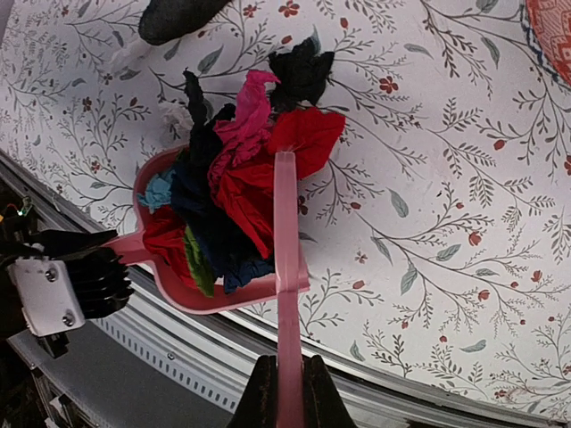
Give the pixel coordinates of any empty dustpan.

not in the image

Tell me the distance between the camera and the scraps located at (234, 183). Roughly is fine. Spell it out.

one hundred ninety-five millimetres

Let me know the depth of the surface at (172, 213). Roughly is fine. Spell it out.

two hundred twenty-eight millimetres

